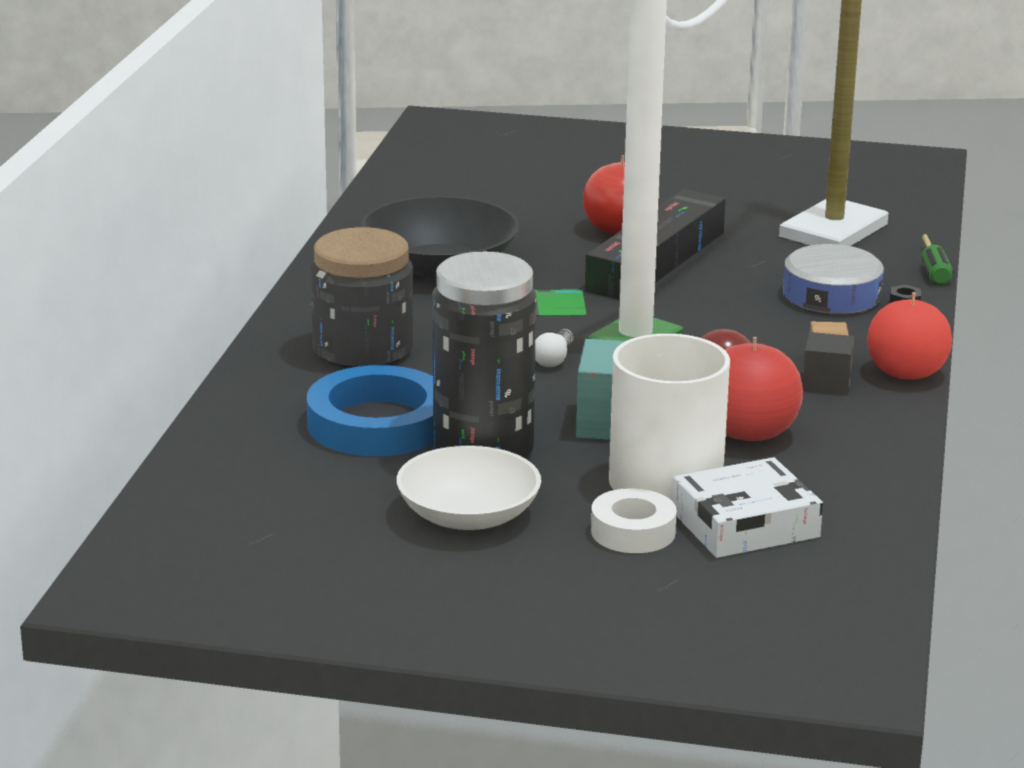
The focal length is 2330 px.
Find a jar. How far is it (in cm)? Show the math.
Pixel: (484, 353)
Edge pixels: (482, 446), (485, 252)
Apparent size = √((485 - 482)² + (446 - 252)²) = 194 px
True size ≈ 14.3 cm
Depth = focal length × true size / apparent size = 2330 × 14.3 / 194 = 171.7 cm
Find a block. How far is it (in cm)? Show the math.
Pixel: (828, 363)
Edge pixels: (825, 392), (830, 334)
Apparent size = √((830 - 825)² + (392 - 334)²) = 58 px
True size ≈ 4.7 cm
Depth = focal length × true size / apparent size = 2330 × 4.7 / 58 = 188.8 cm
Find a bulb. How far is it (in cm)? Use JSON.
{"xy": [552, 348], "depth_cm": 188.0}
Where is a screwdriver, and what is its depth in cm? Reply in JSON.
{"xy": [936, 263], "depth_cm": 205.2}
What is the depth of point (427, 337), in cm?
194.7
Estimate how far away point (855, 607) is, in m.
1.56
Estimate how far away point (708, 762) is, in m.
2.98
